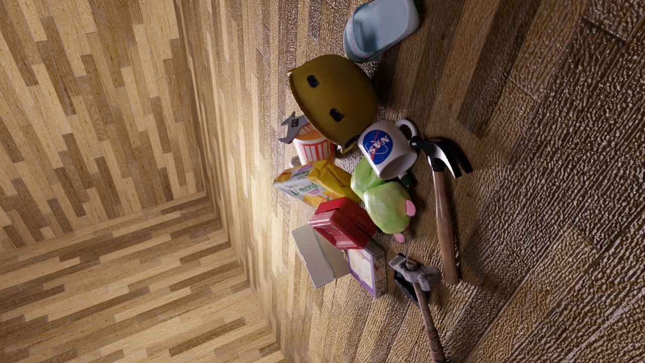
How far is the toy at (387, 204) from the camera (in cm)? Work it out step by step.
Endpoints: (352, 171), (414, 216)
True span ≈ 17.1 cm
Apparent span = √((414 - 352)² + (216 - 171)²) = 77 px
Focal length ≈ 460 px
Depth = focal length × true span / apparent span = 460 × 17.1 / 77 = 102.2 cm
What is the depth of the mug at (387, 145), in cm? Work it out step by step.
Endpoints: (387, 119), (387, 180)
True span ≈ 12.6 cm
Apparent span = 180 - 119 = 61 px
Depth = focal length × true span / apparent span = 460 × 12.6 / 61 = 95.0 cm
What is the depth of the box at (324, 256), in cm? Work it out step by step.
Endpoints: (305, 224), (330, 282)
True span ≈ 19.8 cm
Apparent span = √((330 - 305)² + (282 - 224)²) = 63 px
Depth = focal length × true span / apparent span = 460 × 19.8 / 63 = 144.6 cm
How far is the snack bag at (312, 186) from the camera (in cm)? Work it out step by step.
Endpoints: (273, 185), (351, 176)
True span ≈ 21.0 cm
Apparent span = √((351 - 273)² + (185 - 176)²) = 79 px
Depth = focal length × true span / apparent span = 460 × 21.0 / 79 = 122.3 cm
